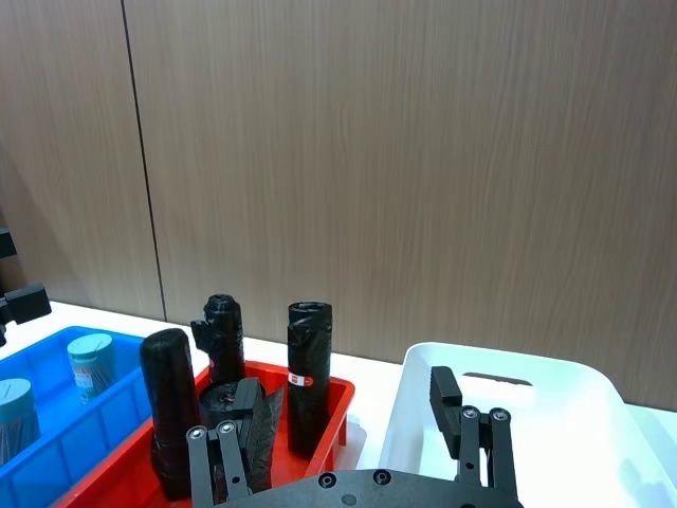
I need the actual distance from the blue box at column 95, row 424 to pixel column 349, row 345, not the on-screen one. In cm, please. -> 35.0 centimeters
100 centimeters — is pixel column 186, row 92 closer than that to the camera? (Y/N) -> Y
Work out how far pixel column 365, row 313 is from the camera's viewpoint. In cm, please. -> 62.1 centimeters
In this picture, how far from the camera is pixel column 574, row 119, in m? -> 0.458 meters
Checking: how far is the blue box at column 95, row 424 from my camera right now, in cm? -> 42.4 centimeters
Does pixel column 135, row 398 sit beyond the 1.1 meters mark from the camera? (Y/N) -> N
